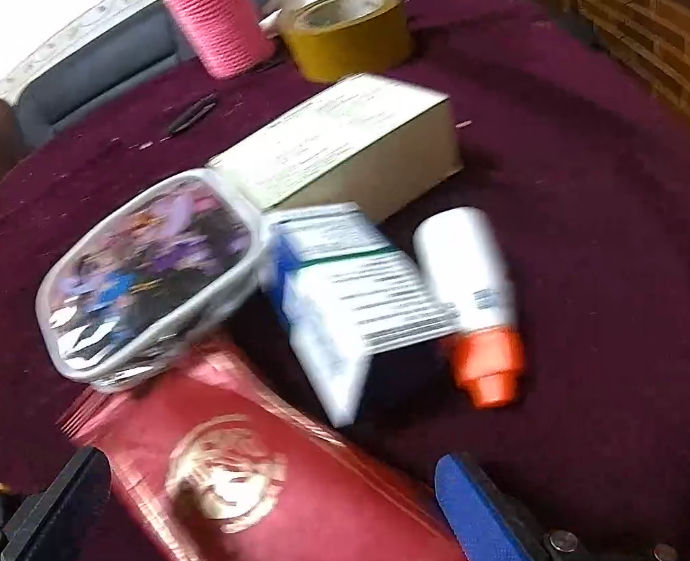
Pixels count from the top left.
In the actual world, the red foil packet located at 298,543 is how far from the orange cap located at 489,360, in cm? 7.7 cm
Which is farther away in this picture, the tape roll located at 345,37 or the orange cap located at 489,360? the tape roll
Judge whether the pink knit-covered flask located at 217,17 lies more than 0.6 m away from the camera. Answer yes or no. no
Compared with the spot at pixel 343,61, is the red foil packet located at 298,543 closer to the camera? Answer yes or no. yes
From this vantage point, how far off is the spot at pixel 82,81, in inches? 46.9 in
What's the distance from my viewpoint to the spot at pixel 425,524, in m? 0.094 m
